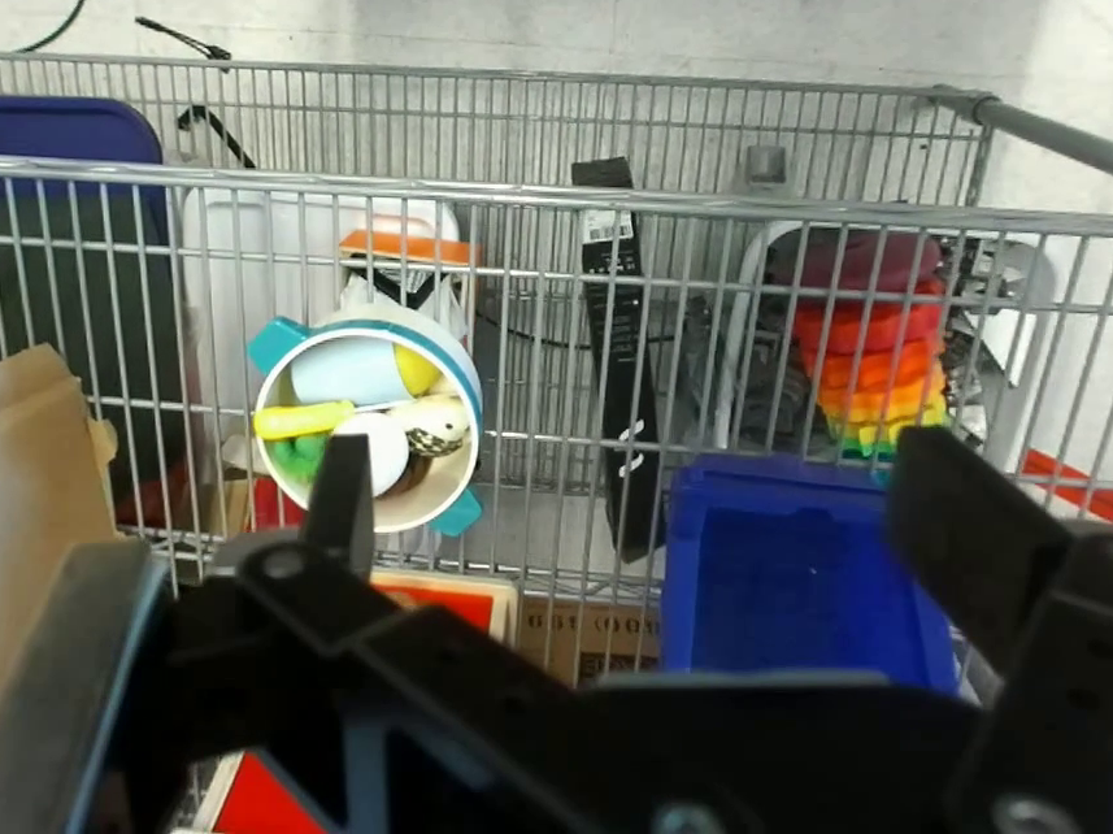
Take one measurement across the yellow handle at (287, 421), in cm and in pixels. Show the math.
Real size ≈ 5.3 cm
Edge pixels: (252, 425), (349, 416)
Size in pixels = √((349 - 252)² + (425 - 416)²) = 97 px
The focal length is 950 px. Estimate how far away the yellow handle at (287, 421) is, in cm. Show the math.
Depth = focal length × real size / size in pixels = 950 × 5.3 / 97 = 51.9 cm
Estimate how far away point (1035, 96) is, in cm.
110.9
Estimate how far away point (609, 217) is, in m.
1.02
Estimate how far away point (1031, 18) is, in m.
1.08
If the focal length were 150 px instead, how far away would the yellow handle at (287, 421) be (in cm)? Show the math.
Depth = focal length × real size / size in pixels = 150 × 5.3 / 97 = 8.2 cm
